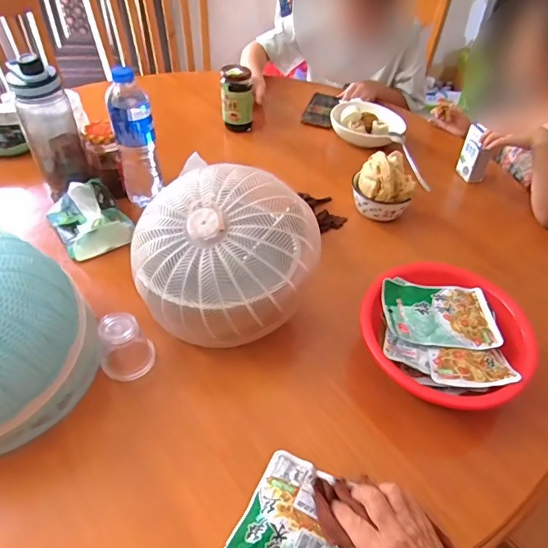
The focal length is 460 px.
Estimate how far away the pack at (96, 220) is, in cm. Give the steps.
Edge pixels: (71, 182), (112, 250)
Actual size ≈ 12.9 cm
Apparent size = sqrt((112 - 71)^2 + (250 - 182)^2) = 79 px
Distance = focal length * actual size / apparent size = 460 * 12.9 / 79 = 75.1 cm
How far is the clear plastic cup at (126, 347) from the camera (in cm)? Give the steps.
Edge pixels: (125, 312), (125, 382)
Actual size ≈ 9.0 cm
Apparent size = 382 - 312 = 70 px
Distance = focal length * actual size / apparent size = 460 * 9.0 / 70 = 59.1 cm
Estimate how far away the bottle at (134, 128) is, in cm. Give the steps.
Edge pixels: (118, 65), (149, 202)
Actual size ≈ 23.1 cm
Apparent size = sqrt((149 - 118)^2 + (202 - 65)^2) = 140 px
Distance = focal length * actual size / apparent size = 460 * 23.1 / 140 = 75.9 cm
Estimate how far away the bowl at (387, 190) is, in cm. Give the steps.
Edge pixels: (382, 151), (382, 222)
Actual size ≈ 13.1 cm
Apparent size = 222 - 151 = 71 px
Distance = focal length * actual size / apparent size = 460 * 13.1 / 71 = 84.9 cm
